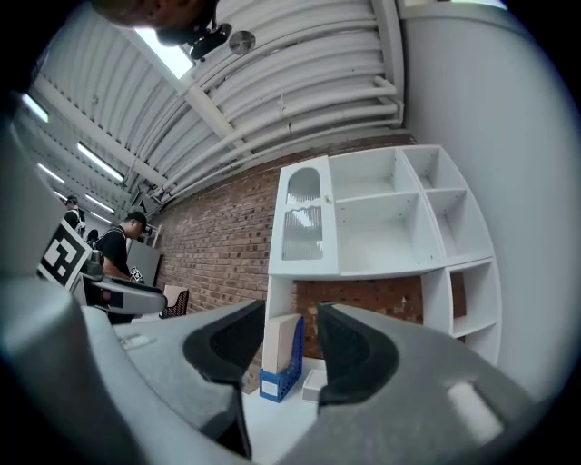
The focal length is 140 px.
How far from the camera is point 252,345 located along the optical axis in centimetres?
8.0

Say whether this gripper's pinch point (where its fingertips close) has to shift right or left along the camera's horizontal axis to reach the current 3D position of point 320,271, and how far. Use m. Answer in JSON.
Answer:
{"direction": "right", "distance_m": 0.118}

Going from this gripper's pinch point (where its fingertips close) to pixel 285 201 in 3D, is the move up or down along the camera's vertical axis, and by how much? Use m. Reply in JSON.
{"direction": "up", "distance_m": 0.213}

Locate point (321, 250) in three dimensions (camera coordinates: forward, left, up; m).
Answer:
(0.531, -0.121, -0.074)

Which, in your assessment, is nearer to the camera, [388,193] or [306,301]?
[388,193]

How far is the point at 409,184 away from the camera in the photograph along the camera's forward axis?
52.4cm

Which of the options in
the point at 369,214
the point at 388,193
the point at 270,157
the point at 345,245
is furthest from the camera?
the point at 270,157

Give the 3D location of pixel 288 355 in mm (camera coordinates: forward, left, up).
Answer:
(448, 13, -510)

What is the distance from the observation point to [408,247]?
1.948ft

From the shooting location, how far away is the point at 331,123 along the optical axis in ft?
3.313

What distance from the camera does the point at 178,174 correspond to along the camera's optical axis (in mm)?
1598

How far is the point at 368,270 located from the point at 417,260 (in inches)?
10.05

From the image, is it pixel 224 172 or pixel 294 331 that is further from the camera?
pixel 224 172

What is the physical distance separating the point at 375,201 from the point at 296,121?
44.87 inches

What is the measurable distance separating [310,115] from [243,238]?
1.311 metres

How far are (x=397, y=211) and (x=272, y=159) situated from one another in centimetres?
140.3

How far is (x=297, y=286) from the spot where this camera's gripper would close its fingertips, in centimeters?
77.6

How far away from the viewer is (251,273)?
3.246 feet

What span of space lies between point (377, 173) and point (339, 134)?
0.755 metres

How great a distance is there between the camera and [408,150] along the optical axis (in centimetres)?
55.8

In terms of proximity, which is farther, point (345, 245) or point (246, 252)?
point (246, 252)

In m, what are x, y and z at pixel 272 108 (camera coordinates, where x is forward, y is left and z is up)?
(1.217, 0.207, 1.376)

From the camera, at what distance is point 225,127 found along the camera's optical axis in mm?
1309

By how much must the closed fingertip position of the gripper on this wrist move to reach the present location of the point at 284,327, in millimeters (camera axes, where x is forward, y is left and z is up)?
(353, 19, -313)

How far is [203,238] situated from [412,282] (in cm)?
186.0

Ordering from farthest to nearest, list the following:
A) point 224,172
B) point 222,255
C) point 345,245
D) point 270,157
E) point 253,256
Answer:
point 224,172 → point 270,157 → point 222,255 → point 253,256 → point 345,245

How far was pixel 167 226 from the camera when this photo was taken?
6.775 ft
